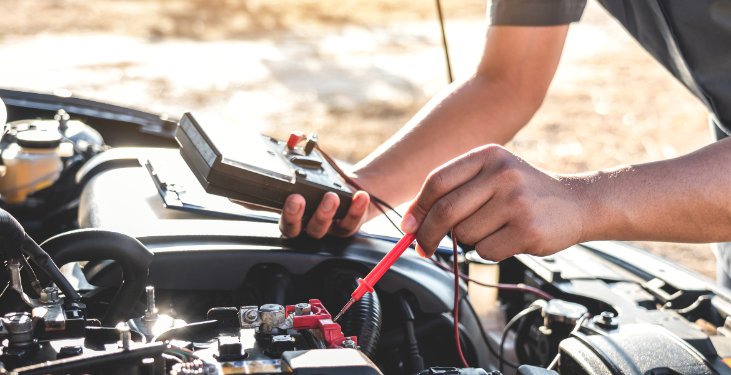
If I drew a straight line from the red test probe @ (378,271) to the red battery terminal cover @ (319,324), how long would it be? Reply in plain English.
Answer: About 7.5 centimetres apart.
Teleop here, how wide is the red test probe @ (378,271) so I can set the jaws? Reply in plain English.
Answer: The red test probe @ (378,271): about 0.9 centimetres.
Range to the red battery terminal cover @ (319,324)? Reply in plain English.
Answer: It's roughly 64.3 centimetres from the lens.
